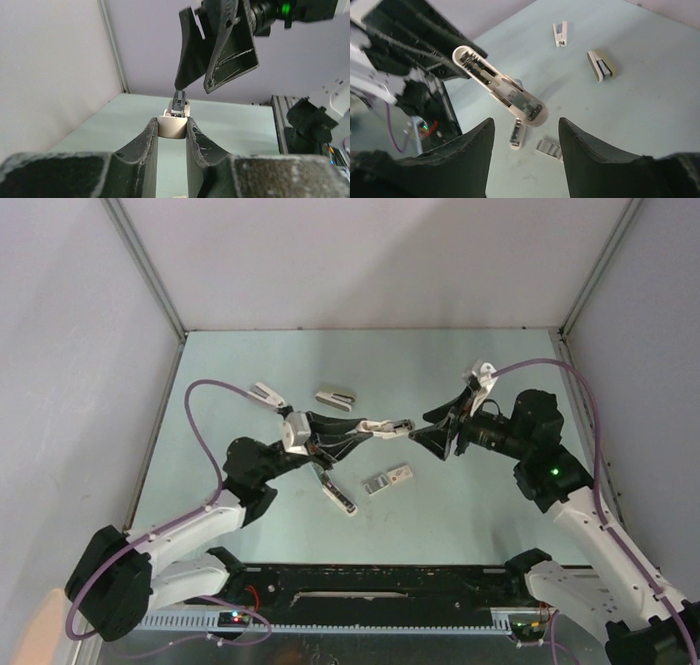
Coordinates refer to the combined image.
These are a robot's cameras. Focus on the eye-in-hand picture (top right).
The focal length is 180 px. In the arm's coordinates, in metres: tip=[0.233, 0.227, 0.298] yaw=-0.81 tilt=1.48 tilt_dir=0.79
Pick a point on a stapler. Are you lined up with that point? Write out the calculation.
Stapler: pixel (500, 84)
Going straight down, the gripper lands at: (530, 128)
Error right in the picture ≈ -0.026 m
Error up in the picture ≈ 0.044 m
Picture right, in the arm's axes = (cos(yaw), sin(yaw)) = (cos(-0.81), sin(-0.81)) = (0.689, -0.724)
Picture up, in the arm's axes = (-sin(yaw), cos(yaw)) = (0.724, 0.689)
Move = error right × picture right + error up × picture up = -0.026 × (0.689, -0.724) + 0.044 × (0.724, 0.689) = (0.014, 0.049) m
New position = tip + move = (0.233, 0.227) + (0.014, 0.049) = (0.247, 0.276) m
Length of the move = √(0.014² + 0.049²) = 0.051 m
Lined up (within 0.02 m)? 0.051 ≥ 0.02, so no
